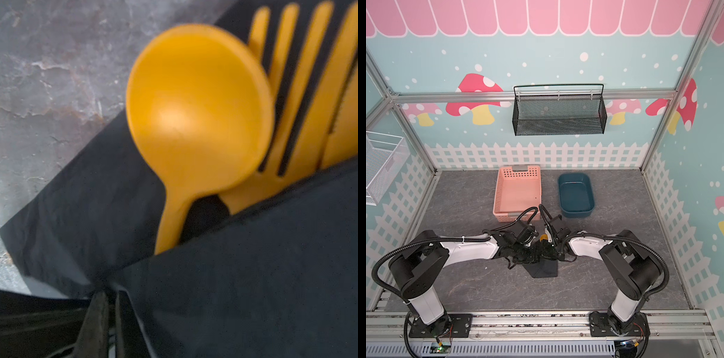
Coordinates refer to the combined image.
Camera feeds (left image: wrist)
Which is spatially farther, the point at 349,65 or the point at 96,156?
the point at 96,156

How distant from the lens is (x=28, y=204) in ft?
0.390

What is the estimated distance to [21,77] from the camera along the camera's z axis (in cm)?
9.9

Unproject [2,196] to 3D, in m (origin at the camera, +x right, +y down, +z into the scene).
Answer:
(-0.113, 0.011, 0.127)

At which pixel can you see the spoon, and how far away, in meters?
(199, 109), 0.065 meters

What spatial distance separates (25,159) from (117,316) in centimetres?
9.0

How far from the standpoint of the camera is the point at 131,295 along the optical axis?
0.095m

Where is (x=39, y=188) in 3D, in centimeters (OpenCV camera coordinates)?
(-7.6, 0.5, 11.3)

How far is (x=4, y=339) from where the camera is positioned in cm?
6.6

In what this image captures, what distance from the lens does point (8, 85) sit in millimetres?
103

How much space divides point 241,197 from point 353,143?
0.083ft

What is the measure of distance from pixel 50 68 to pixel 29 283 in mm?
125

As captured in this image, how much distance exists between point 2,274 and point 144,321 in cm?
13.4

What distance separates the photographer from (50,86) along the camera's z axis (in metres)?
0.094

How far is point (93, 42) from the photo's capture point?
0.274 feet

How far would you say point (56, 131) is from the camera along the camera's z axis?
0.327 ft

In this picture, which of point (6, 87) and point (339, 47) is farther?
point (6, 87)

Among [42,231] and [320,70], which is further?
[42,231]
